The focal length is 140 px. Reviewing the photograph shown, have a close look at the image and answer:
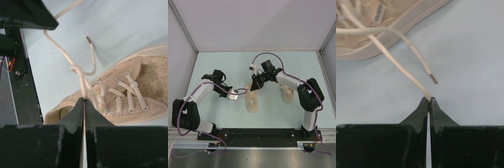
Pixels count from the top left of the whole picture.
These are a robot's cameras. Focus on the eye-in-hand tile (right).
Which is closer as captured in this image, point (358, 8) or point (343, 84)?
point (358, 8)

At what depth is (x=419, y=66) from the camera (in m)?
0.224

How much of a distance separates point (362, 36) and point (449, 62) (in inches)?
4.96

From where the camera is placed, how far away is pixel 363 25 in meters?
0.175

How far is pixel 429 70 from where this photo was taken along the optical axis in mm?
221

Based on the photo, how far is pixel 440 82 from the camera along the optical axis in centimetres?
22.1

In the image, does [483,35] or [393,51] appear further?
[393,51]

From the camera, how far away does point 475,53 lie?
0.192m

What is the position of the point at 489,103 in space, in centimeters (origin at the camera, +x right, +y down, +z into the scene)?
(10.9, 3.1, 20.6)

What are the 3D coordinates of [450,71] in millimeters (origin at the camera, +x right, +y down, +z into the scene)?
(48, -20, 210)

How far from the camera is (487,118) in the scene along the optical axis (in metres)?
0.213

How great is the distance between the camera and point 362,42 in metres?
0.192

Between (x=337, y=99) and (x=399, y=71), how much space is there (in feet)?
0.531

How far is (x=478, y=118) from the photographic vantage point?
218 mm

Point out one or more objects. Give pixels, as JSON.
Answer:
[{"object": "thin lace", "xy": [398, 66]}]

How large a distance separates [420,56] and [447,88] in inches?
2.61

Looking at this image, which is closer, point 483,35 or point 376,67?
point 483,35

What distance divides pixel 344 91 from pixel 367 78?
0.067m
